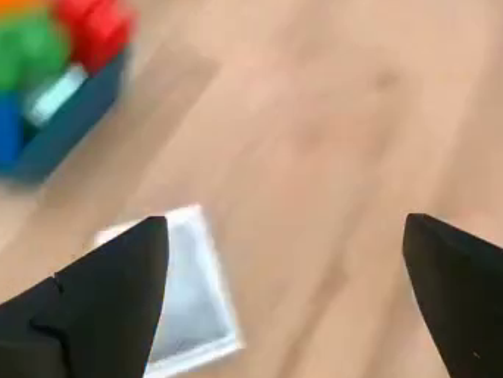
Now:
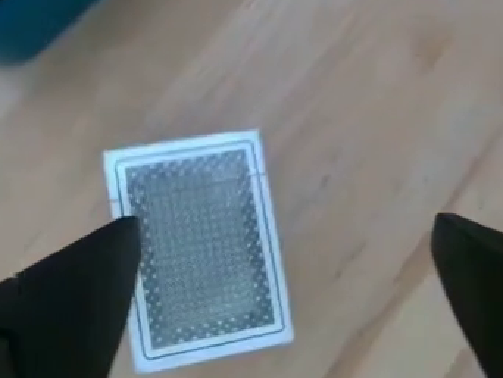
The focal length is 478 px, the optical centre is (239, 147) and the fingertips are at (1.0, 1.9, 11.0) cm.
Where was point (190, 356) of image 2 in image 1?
[169, 369]
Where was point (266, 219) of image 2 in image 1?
[214, 267]
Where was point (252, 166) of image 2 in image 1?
[197, 234]
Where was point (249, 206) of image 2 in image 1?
[200, 259]
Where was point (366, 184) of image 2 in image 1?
[282, 236]
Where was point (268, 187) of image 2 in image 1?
[213, 245]
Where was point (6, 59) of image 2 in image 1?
[26, 185]
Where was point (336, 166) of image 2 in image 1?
[259, 228]
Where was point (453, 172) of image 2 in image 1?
[338, 223]
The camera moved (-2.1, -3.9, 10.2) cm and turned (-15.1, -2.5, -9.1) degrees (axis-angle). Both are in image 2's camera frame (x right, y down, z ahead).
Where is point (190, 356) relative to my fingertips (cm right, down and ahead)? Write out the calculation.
Match in image 1: (169, 369)
Lens distortion: small
With the camera's turn undone = (169, 369) rotated by (15.1, 2.5, 9.1) degrees = (173, 218)
Parallax in y = 218 - 356 = -138 px
Pixels from centre = 218 - 147 = 71 px
Depth = (focal length * move down - pixels from centre * move ahead) / parallax = (478 * (-3.9) - 71 * 10.2) / (-138) = (-1864.2 - 724.2) / (-138) = -2588.4 / (-138) = 18.8 cm
Right of the camera = (x - centre x) * depth / focal length = (190 - 239) * 18.8 / 478 = -1.9 cm
Down from the camera = (y - centre y) * depth / focal length = (356 - 147) * 18.8 / 478 = 8.2 cm
From the fingertips = (right, down, depth) - fingertips = (-1.9, 8.2, 18.8) - (1.0, 1.9, 11.0) = (-2.9, 6.3, 7.8) cm
Would the fingertips close on that exact spot? no
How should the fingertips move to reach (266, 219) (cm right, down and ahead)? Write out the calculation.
Match in image 1: (214, 267)
Lens distortion: small
With the camera's turn undone = (214, 267) rotated by (15.1, 2.5, 9.1) degrees = (227, 135)
Parallax in y = 135 - 219 = -84 px
Pixels from centre = 135 - 147 = -12 px
Depth = (focal length * move down - pixels from centre * move ahead) / parallax = (478 * (-3.9) - (-12) * 10.2) / (-84) = (-1864.2 - (-122.4)) / (-84) = -1741.8 / (-84) = 20.7 cm
Right of the camera = (x - centre x) * depth / focal length = (266 - 239) * 20.7 / 478 = 1.2 cm
Down from the camera = (y - centre y) * depth / focal length = (219 - 147) * 20.7 / 478 = 3.1 cm
From the fingertips = (right, down, depth) - fingertips = (1.2, 3.1, 20.7) - (1.0, 1.9, 11.0) = (0.2, 1.2, 9.7) cm
Would the fingertips close on that exact spot? no
